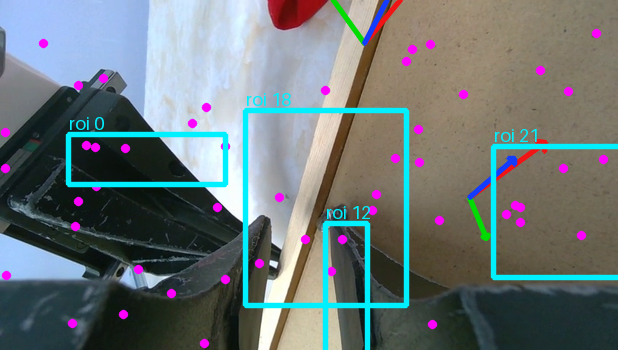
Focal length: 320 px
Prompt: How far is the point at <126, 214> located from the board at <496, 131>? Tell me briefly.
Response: My estimate is 5.8 inches.

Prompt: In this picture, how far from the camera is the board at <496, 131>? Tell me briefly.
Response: Somewhere near 3.8 inches.

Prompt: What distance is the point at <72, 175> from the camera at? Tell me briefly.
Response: Close to 4.8 inches.

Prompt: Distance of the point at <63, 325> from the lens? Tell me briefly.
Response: It's 1.2 inches away.

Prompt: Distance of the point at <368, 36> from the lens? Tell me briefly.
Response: It's about 5.0 inches away.

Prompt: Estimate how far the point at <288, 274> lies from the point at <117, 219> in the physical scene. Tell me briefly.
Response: I get 3.6 inches.

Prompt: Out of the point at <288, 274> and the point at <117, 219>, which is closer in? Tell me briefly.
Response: The point at <117, 219> is nearer the lens.

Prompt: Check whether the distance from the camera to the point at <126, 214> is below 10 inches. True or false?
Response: true

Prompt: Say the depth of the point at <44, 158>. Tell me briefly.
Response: Somewhere near 4.7 inches.

